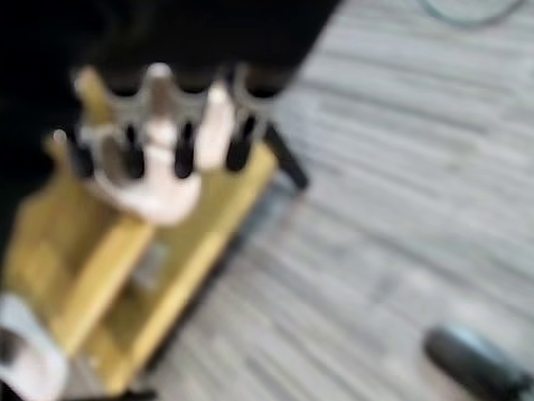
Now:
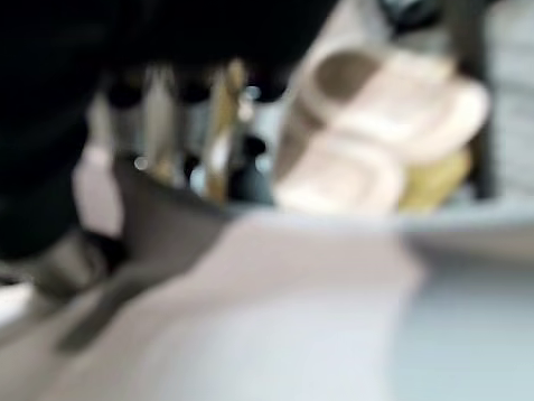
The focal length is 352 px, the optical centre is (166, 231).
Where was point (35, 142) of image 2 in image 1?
on the gripper
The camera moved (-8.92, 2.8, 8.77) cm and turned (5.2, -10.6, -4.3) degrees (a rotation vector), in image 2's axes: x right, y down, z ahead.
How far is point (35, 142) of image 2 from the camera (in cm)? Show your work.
In image 1: it moves with the camera, so can't triangulate
Depth by eye ≈ 7.8 cm
